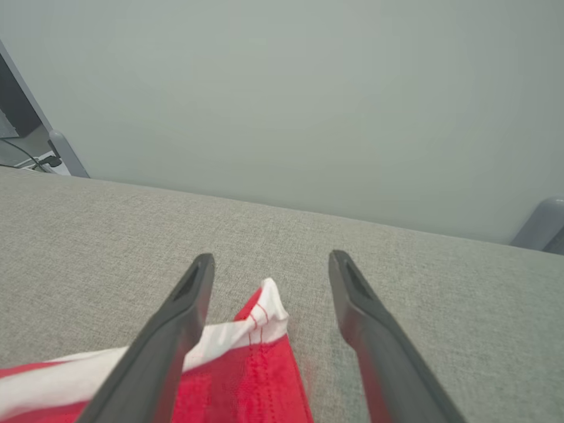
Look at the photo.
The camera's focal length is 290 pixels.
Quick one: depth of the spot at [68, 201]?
24.1cm

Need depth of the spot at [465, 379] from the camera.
12.0cm

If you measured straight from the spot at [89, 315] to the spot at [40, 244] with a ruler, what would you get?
9.0cm

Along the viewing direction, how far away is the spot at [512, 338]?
13.5cm

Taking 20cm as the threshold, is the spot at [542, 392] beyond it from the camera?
Nope

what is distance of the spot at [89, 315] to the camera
14.8cm

